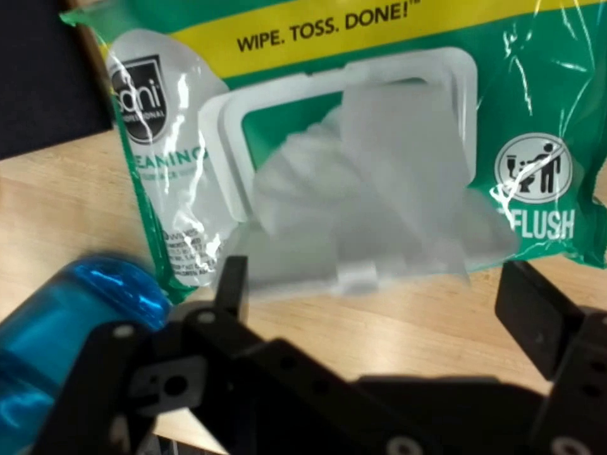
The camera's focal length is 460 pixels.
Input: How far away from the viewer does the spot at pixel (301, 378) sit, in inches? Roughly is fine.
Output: 3 inches
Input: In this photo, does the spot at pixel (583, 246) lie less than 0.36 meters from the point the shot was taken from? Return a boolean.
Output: true
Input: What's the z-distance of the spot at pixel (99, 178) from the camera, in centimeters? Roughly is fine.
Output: 28 centimeters
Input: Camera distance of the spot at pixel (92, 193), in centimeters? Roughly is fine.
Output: 28 centimeters
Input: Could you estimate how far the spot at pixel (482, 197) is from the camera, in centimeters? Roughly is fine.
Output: 18 centimeters
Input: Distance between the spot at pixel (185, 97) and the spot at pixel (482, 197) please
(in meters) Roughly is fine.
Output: 0.12 meters
